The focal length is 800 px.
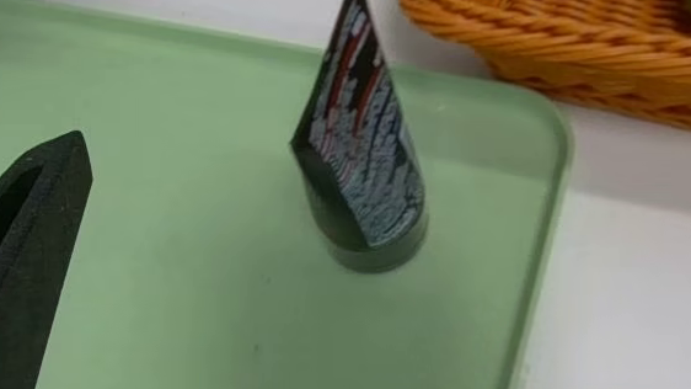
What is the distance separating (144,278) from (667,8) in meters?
0.28

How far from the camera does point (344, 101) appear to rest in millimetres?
270

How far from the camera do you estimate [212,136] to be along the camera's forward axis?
1.333 ft

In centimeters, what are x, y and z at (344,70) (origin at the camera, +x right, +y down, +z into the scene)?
(-0.1, -4.2, 26.9)

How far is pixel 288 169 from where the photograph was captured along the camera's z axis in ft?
1.28

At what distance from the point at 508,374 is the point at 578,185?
97mm

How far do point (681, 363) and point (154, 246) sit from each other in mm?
236

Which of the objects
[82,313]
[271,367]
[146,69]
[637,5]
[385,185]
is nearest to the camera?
[385,185]

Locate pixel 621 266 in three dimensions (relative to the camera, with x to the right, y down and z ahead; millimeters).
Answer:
(118, 31, 345)

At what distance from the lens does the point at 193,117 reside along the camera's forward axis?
0.41m

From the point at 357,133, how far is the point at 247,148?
132 millimetres

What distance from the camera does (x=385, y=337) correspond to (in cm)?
34.1

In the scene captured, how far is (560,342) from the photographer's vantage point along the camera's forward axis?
332 mm

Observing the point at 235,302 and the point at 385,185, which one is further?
the point at 235,302

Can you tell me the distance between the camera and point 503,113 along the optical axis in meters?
0.39

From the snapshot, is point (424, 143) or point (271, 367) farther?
point (424, 143)

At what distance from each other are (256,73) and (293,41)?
28 millimetres

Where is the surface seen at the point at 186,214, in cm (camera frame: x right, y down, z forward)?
(-7.7, 1.0, 38.5)

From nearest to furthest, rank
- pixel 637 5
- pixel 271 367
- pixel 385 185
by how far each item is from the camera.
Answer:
pixel 385 185, pixel 271 367, pixel 637 5

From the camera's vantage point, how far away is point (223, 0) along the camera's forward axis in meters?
0.45

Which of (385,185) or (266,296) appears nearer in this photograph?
(385,185)

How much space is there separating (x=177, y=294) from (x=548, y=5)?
0.752ft

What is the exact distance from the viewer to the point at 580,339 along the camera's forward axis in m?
0.33
